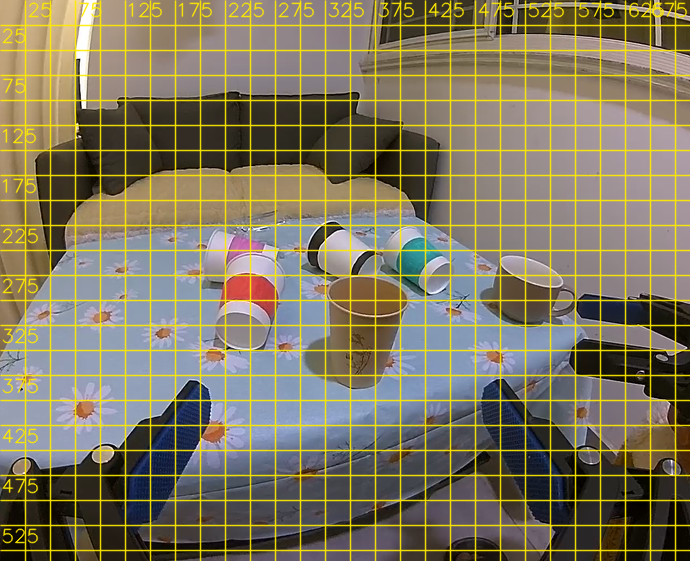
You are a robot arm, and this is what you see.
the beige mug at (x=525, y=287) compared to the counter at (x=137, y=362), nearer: The counter.
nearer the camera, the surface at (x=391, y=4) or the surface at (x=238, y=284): The surface at (x=238, y=284).
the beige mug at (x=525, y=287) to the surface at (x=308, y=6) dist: 1621mm.
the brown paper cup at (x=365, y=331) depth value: 269mm.
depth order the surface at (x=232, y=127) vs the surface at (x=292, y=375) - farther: The surface at (x=232, y=127).
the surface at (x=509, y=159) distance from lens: 841mm.
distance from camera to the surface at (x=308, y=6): 1235mm.
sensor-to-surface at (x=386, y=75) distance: 1343mm.
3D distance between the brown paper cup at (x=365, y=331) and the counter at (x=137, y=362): 234mm.
